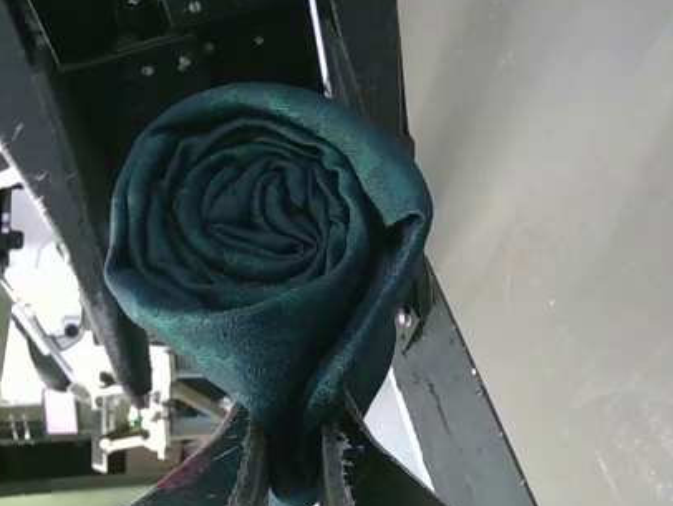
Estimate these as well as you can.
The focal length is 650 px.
(1) Depth comparison between the surface at (58, 10) and the surface at (168, 402): which is farther?
Solution: surface at (168, 402)
(2) What's the as-the-crow-flies distance from the surface at (58, 10) to the surface at (522, 352) (inches)? Digits only.
Solution: 13.8
(3) How far does the surface at (526, 60) lie from the point of view of this shot (inches)? Digits only.
Solution: 17.3
(4) What's the z-distance of the surface at (377, 156) from the camera (inches)? Digits only.
Solution: 5.1
